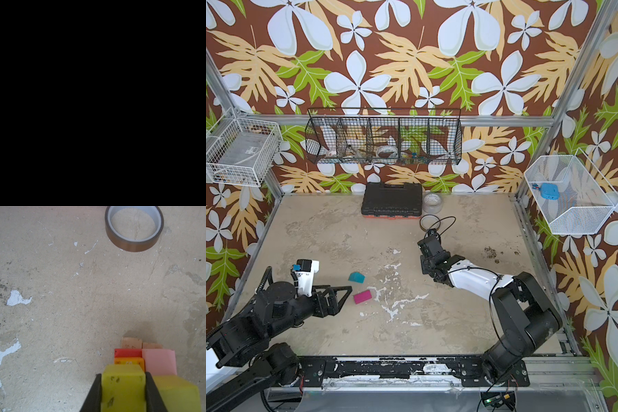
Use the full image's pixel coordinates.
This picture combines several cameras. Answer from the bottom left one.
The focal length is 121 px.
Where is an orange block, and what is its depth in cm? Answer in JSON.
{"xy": [129, 361], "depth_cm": 11.4}
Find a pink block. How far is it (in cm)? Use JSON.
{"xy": [159, 361], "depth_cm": 11.4}
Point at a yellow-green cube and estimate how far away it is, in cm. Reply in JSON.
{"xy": [123, 393], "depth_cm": 7.8}
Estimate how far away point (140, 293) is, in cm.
17.6
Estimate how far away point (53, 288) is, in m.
0.169
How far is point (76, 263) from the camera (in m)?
0.179
